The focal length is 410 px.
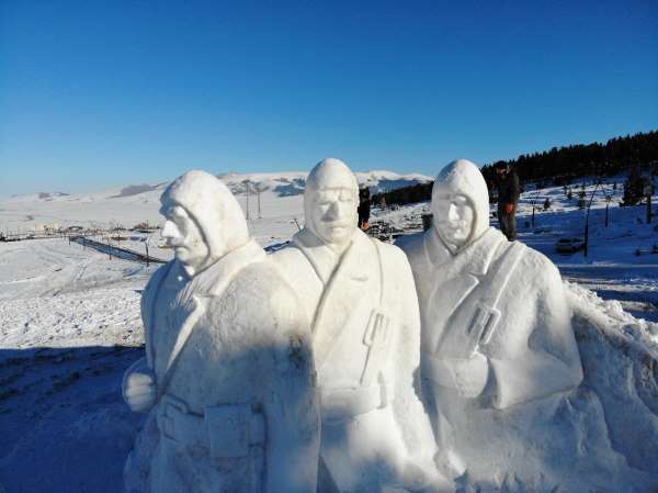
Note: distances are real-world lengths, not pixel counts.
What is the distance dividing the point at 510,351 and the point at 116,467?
330 centimetres

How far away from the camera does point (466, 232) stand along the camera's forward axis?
102 inches

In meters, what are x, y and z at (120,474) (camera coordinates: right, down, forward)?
(-1.72, 1.88, 3.39)

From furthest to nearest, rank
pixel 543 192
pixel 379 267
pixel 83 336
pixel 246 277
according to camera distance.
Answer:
pixel 543 192 → pixel 83 336 → pixel 379 267 → pixel 246 277

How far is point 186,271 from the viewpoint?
2195 millimetres

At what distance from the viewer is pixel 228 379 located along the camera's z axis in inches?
79.7

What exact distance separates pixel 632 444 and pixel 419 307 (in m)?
1.53

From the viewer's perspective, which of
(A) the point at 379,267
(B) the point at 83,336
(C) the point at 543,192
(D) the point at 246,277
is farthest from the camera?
(C) the point at 543,192

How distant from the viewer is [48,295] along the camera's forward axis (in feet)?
32.9

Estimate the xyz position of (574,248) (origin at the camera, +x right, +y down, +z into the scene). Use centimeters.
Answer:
(692, 6, 1162)

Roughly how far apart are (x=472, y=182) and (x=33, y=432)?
15.7ft

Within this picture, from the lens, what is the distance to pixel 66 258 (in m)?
16.2

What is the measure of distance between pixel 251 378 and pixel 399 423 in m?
1.07

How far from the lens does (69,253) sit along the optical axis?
17.7m

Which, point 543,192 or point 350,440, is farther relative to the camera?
point 543,192

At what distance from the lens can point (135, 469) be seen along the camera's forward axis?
8.65 feet

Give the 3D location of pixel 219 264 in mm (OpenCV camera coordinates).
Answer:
(-573, 92, 2158)

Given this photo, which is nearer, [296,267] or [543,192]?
[296,267]

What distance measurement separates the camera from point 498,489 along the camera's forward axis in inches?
100

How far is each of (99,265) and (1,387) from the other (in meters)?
9.34

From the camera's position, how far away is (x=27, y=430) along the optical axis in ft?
13.9

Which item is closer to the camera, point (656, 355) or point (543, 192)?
point (656, 355)

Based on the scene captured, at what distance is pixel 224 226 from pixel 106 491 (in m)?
2.54
